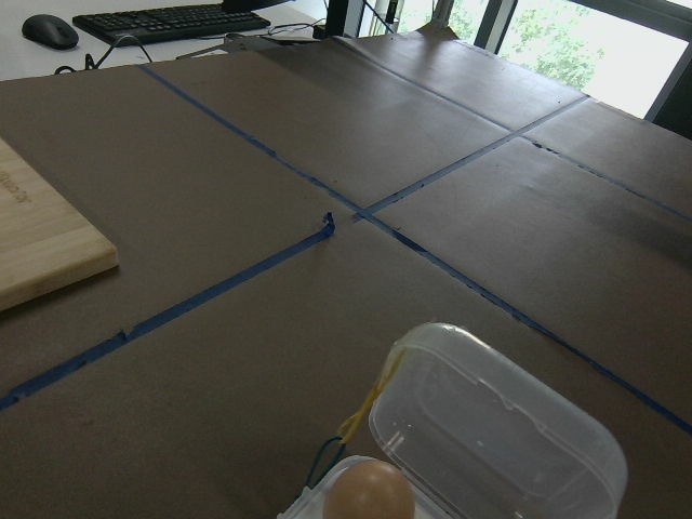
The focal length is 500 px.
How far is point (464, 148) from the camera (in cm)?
70.1
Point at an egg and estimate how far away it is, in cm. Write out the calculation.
Position in the image: (371, 491)
Opposite edges: (330, 489), (412, 489)
Size in the image = 412 − 330 = 82 px
True size ≈ 3.9 cm
Depth = focal length × true size / size in the image = 500 × 3.9 / 82 = 23.8 cm
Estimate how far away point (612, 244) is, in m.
0.588
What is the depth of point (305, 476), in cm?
29.2
